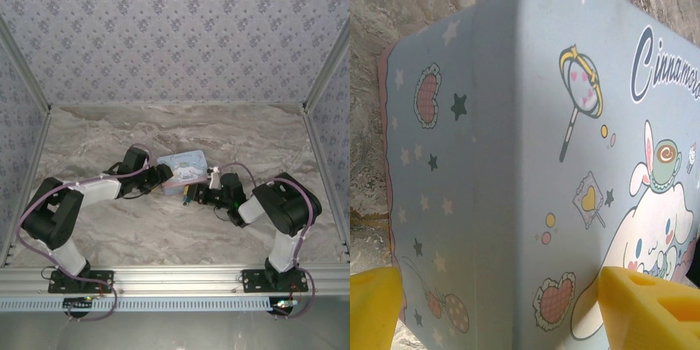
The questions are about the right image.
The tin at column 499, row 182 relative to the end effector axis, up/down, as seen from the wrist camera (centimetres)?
up: 4.3

